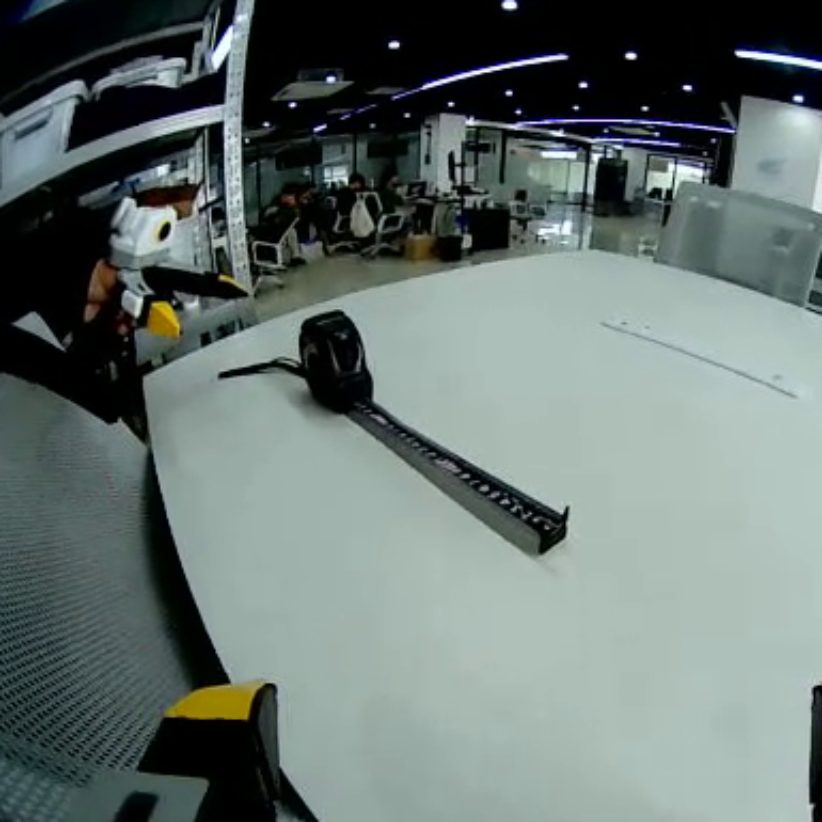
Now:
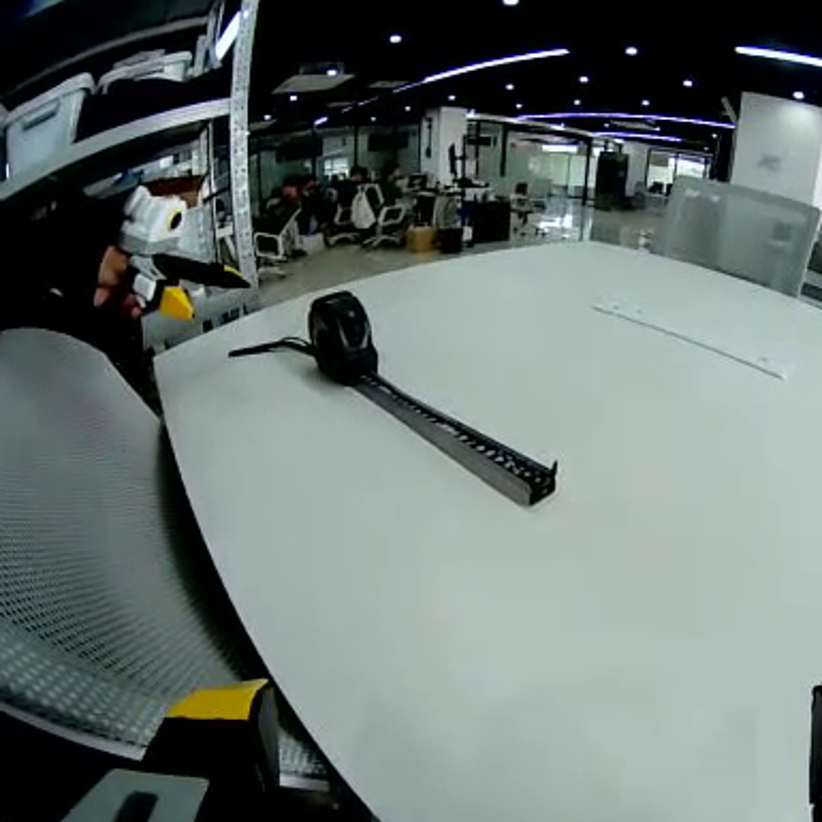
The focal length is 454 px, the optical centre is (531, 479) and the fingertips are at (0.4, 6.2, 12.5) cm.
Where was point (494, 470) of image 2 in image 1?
[499, 514]
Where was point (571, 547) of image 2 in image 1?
[579, 598]
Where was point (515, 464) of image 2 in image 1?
[522, 508]
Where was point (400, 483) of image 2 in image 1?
[397, 527]
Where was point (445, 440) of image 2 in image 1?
[445, 479]
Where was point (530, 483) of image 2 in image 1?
[539, 530]
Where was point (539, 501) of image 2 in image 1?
[548, 550]
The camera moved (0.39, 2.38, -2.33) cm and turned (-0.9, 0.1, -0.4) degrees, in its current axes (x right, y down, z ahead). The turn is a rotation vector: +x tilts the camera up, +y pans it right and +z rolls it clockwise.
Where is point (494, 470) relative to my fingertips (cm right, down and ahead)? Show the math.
In image 1: (499, 514)
Lens distortion: small
Corrected for the turn = (499, 514) rotated by (0.9, -0.1, 0.4) degrees = (498, 507)
Parallax in y = 507 − 470 = 37 px
Pixels from centre = 507 − 479 = 28 px
Depth = (focal length × move down − pixels from centre × move ahead) ÷ parallax = (454 × 2.38 − 28 × (-2.33)) ÷ 37 = (1080.52 − (-65.24)) ÷ 37 = 1145.76 ÷ 37 = 31.0 cm
Right of the camera = (x − centre x) × depth ÷ focal length = (494 − 531) × 31.0 ÷ 454 = -2.5 cm
Down from the camera = (y − centre y) × depth ÷ focal length = (470 − 479) × 31.0 ÷ 454 = -0.6 cm
Offset = (right, down, depth) − fingertips = (-2.5, -0.6, 31.0) − (0.4, 6.2, 12.5) = (-2.9, -6.8, 18.5) cm
Between the fingers? no
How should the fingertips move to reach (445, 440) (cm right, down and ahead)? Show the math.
In image 1: (445, 479)
Lens distortion: small
Corrected for the turn = (445, 479) rotated by (0.9, -0.1, 0.4) degrees = (444, 471)
Parallax in y = 471 − 440 = 31 px
Pixels from centre = 471 − 479 = -8 px
Depth = (focal length × move down − pixels from centre × move ahead) ÷ parallax = (454 × 2.38 − (-8) × (-2.33)) ÷ 31 = (1080.52 − 18.64) ÷ 31 = 1061.88 ÷ 31 = 34.3 cm
Right of the camera = (x − centre x) × depth ÷ focal length = (445 − 531) × 34.3 ÷ 454 = -6.5 cm
Down from the camera = (y − centre y) × depth ÷ focal length = (440 − 479) × 34.3 ÷ 454 = -2.9 cm
Offset = (right, down, depth) − fingertips = (-6.5, -2.9, 34.3) − (0.4, 6.2, 12.5) = (-6.9, -9.1, 21.8) cm
Between the fingers? no
